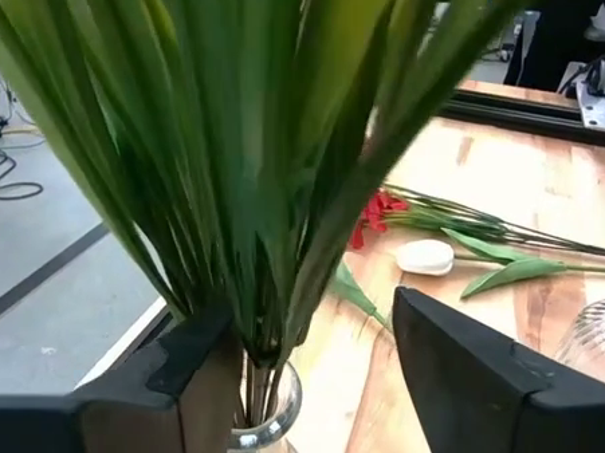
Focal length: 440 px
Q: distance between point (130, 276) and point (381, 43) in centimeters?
160.1 centimetres
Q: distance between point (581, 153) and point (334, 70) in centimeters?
60.7 centimetres
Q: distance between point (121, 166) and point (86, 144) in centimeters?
0.8 centimetres
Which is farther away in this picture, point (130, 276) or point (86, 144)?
point (130, 276)
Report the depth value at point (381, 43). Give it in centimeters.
6.7 centimetres
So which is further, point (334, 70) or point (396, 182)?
point (396, 182)
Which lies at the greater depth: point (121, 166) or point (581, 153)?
point (581, 153)
